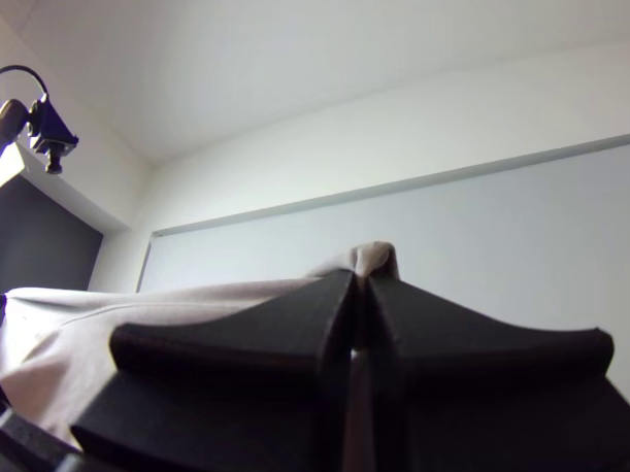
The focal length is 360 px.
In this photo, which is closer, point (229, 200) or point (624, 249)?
point (624, 249)

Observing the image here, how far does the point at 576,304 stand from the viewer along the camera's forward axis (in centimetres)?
57.3

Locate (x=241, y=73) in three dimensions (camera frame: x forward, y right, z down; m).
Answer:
(1.055, -0.252, -0.519)

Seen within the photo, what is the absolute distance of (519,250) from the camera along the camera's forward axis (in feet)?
2.211

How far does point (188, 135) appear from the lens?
4.545ft

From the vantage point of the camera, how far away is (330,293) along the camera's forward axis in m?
0.080

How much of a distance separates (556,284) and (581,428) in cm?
74.6

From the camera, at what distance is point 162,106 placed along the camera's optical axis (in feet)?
4.093

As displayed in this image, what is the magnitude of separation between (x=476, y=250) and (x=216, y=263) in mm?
781

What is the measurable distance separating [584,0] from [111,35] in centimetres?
150.9

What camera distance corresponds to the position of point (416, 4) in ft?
2.453

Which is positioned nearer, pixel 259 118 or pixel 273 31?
pixel 273 31

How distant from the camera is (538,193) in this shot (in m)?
0.691

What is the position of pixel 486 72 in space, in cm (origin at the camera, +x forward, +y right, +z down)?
(85.8, 49.0, -46.7)

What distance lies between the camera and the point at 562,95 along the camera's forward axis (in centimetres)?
70.5

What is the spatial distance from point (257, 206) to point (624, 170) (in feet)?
3.399

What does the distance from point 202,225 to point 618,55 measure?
4.847 feet

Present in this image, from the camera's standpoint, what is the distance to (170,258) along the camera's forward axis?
1.264m

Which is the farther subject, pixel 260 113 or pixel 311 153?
pixel 260 113

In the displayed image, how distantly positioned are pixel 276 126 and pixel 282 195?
320mm

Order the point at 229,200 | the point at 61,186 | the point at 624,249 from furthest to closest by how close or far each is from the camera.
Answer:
the point at 61,186 > the point at 229,200 > the point at 624,249

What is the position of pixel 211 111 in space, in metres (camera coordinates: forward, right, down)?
(1.235, -0.397, -0.451)

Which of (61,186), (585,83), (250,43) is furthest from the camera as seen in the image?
(61,186)
